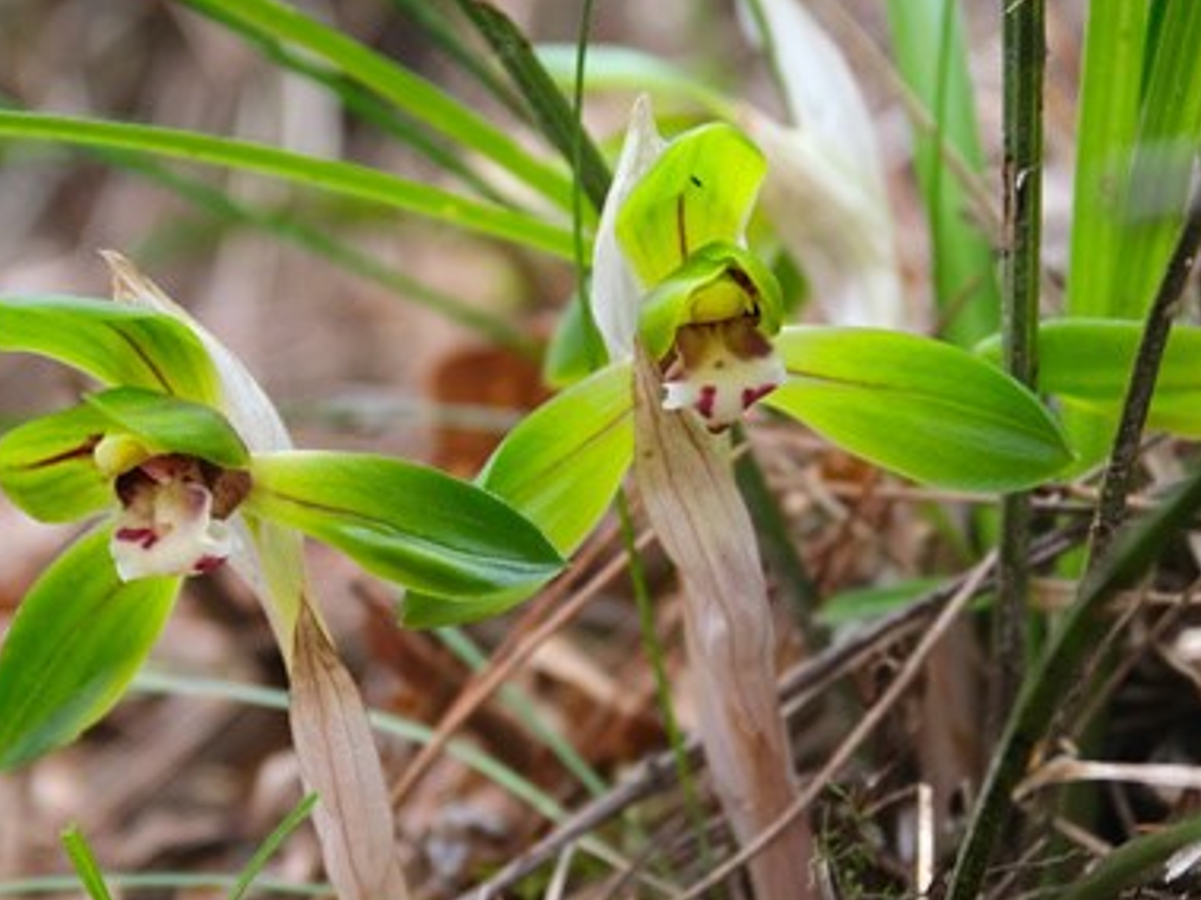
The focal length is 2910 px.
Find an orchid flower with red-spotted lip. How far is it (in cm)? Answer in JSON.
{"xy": [736, 359], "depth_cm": 23.5}
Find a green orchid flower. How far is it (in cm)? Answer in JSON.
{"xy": [251, 521], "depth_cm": 24.4}
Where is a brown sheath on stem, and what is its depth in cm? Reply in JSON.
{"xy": [736, 679], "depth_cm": 25.4}
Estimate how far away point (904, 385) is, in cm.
24.2
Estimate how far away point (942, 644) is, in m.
0.279
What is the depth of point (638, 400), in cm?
24.0
